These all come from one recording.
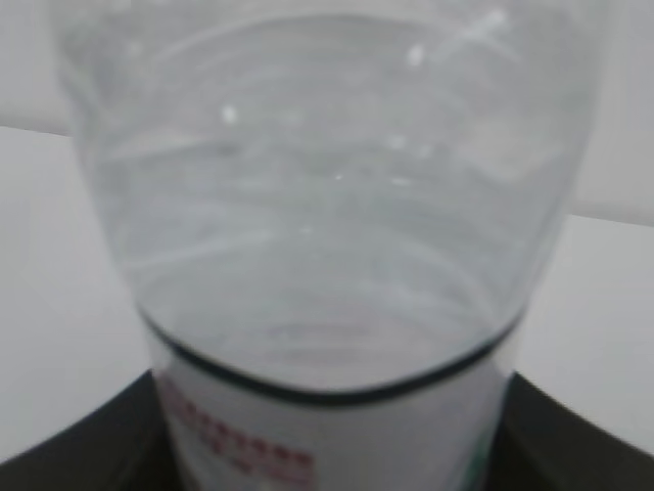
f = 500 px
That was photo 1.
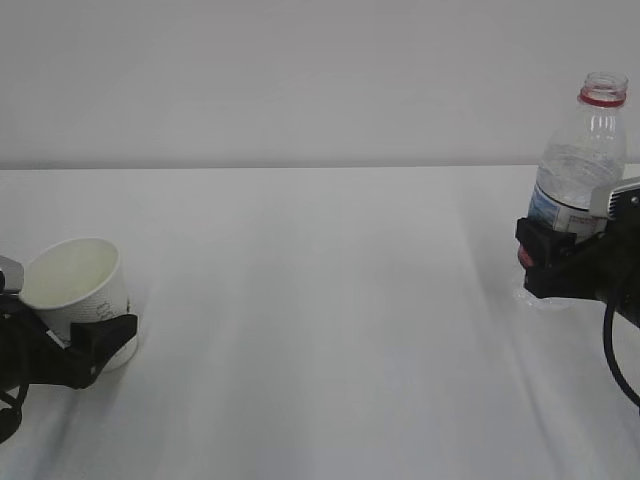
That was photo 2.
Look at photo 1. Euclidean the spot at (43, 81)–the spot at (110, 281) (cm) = 24.4
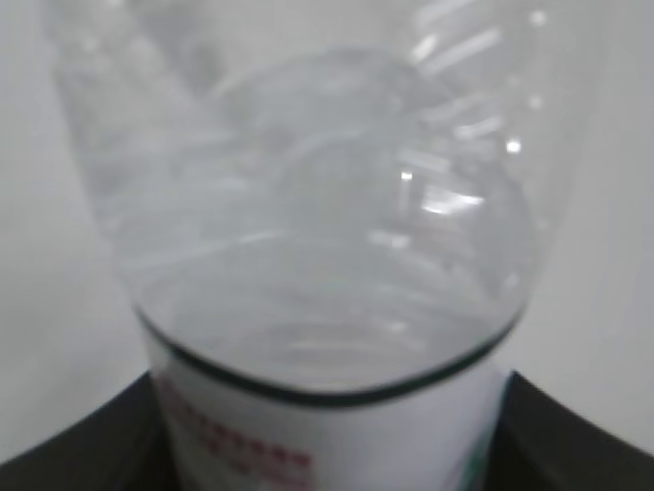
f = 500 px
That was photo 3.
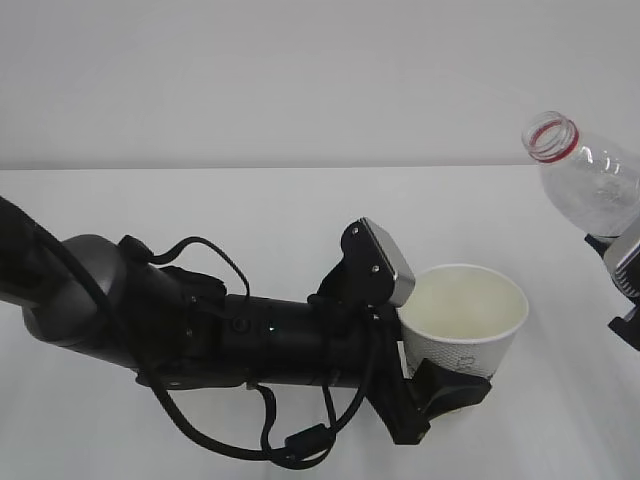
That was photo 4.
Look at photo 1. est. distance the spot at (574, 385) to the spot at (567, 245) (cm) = 12.8
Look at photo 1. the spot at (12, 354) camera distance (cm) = 27.6
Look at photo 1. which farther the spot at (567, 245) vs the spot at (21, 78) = spot at (21, 78)
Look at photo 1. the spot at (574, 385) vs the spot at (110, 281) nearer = spot at (574, 385)
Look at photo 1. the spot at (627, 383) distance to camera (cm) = 26.2
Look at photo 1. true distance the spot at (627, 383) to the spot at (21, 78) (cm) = 52.7
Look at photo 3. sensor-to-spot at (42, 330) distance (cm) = 23.4
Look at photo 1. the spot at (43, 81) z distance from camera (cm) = 45.8
